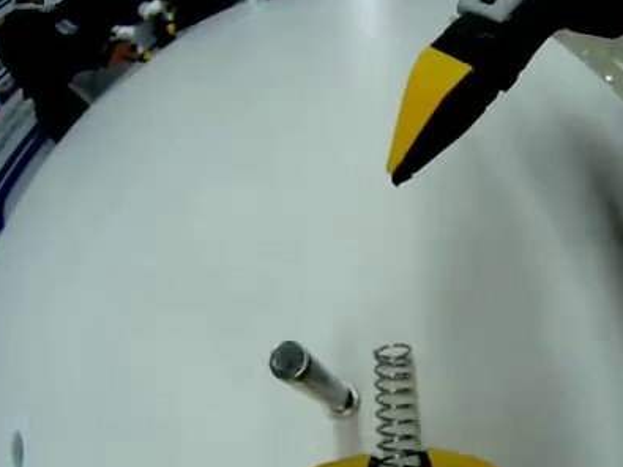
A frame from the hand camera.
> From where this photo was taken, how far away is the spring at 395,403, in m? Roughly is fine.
It's 0.12 m away.
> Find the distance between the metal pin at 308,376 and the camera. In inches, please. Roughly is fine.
The metal pin at 308,376 sits about 3 in away.
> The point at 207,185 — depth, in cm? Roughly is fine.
26 cm from the camera.
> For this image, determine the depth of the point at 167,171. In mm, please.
Estimated at 302 mm.
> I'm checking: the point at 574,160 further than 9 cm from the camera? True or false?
true
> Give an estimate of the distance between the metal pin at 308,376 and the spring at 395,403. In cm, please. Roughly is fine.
Looks like 6 cm.
